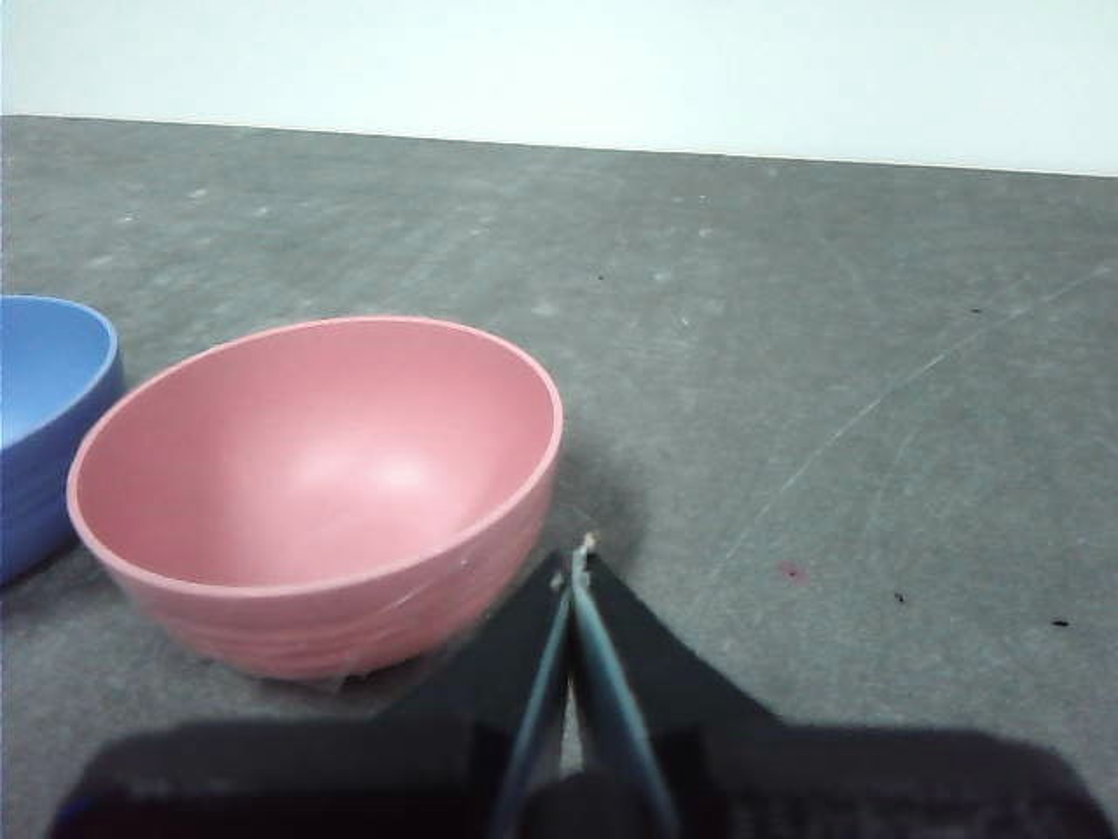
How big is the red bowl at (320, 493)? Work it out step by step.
Actual size ≈ 13.0 cm
Edges: (77, 529), (553, 470)
Apparent size = sqrt((553 - 77)^2 + (529 - 470)^2) = 480 px
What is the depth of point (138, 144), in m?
0.786
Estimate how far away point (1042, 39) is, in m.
0.630
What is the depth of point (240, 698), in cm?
25.3
